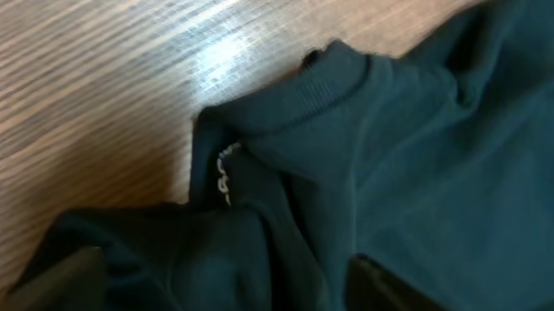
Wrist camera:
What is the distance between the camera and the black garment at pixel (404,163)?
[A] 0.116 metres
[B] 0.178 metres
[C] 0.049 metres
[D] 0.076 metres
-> [B] 0.178 metres
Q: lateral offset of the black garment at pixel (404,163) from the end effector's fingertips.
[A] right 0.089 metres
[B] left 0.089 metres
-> [A] right 0.089 metres
